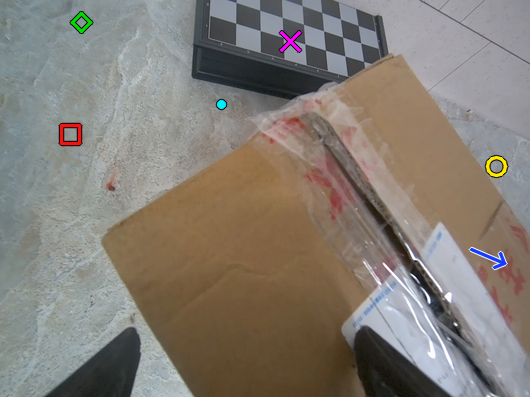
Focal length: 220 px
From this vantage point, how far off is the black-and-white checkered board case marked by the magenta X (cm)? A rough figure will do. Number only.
26

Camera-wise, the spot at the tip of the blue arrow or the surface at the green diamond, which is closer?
spot at the tip of the blue arrow

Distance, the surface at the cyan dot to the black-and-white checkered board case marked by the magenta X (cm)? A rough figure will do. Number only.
10

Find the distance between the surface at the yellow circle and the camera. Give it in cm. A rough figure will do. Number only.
41

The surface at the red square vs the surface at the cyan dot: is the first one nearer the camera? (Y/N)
Y

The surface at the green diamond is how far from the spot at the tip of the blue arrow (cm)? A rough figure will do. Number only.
39

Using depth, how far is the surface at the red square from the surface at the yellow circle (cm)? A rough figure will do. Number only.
60

